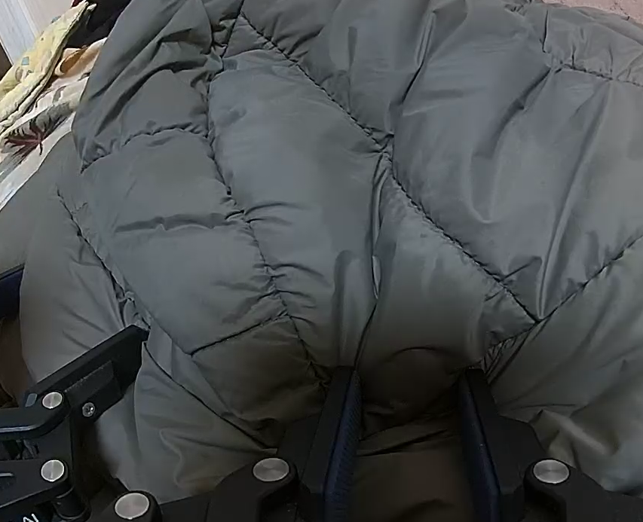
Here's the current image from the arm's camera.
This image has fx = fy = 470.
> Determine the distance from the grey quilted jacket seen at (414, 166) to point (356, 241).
0.9 in
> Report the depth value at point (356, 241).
4.4 in
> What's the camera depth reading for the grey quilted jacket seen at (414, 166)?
4.3 in
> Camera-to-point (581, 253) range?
3.5 in
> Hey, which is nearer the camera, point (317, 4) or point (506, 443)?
Point (506, 443)
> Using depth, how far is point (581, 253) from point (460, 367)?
1.5 in
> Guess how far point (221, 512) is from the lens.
2.6 in
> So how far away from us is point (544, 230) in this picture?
3.7 in
